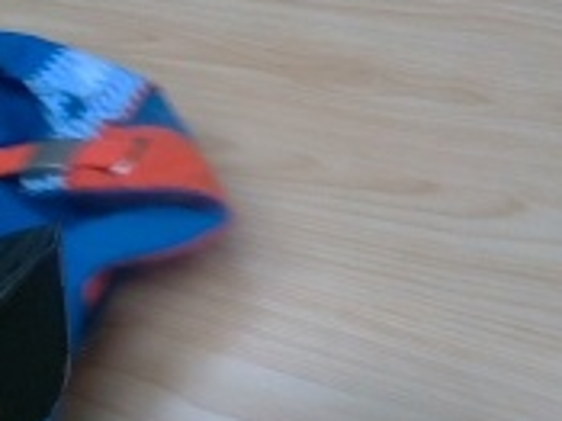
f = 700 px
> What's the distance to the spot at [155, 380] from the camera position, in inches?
8.7 inches
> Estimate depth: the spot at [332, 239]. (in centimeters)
25.7 centimeters
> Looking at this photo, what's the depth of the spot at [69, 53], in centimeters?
28.1 centimeters
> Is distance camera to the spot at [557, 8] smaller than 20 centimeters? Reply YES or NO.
NO
